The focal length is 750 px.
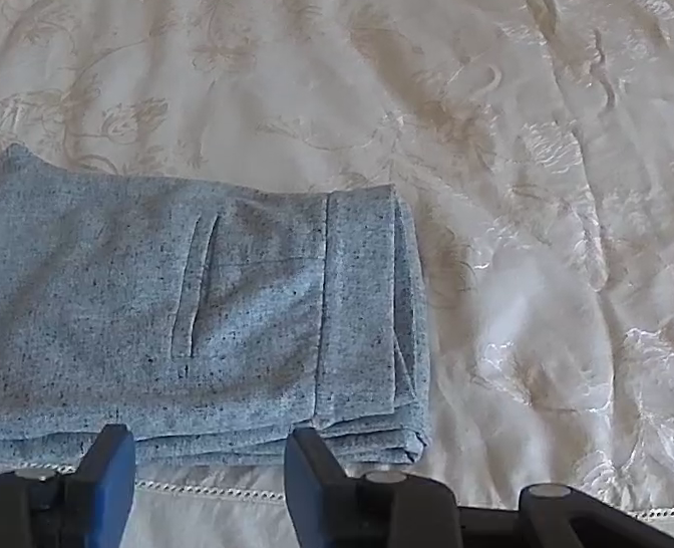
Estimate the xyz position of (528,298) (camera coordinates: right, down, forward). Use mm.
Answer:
(123, 16, 471)

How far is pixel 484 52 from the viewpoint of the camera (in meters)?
0.65

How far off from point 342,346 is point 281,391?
4.7 cm

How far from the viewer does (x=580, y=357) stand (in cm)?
44.0

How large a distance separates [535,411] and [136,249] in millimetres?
256

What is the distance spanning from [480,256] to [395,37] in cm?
28.2

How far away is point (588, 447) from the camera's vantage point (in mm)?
400

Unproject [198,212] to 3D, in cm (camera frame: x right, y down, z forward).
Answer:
(-8.8, -4.0, 47.3)

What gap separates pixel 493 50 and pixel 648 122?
0.516ft

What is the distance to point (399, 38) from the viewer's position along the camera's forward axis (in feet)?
2.21

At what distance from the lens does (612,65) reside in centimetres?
63.9

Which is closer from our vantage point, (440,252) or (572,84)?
(440,252)

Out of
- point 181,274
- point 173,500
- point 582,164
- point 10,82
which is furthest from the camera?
point 10,82

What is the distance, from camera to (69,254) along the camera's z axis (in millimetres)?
453

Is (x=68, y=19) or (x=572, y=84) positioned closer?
(x=572, y=84)

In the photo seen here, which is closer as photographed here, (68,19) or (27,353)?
(27,353)

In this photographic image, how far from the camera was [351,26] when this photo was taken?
695 millimetres

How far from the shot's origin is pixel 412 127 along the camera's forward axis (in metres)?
0.59

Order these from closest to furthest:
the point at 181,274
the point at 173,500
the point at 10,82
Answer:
the point at 173,500, the point at 181,274, the point at 10,82

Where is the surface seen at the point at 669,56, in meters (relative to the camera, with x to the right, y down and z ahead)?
(0.328, -0.205, 0.655)

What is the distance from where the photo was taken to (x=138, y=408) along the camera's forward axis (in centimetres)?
37.3

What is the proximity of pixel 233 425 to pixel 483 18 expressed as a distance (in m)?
0.50

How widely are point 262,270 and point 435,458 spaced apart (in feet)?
0.48
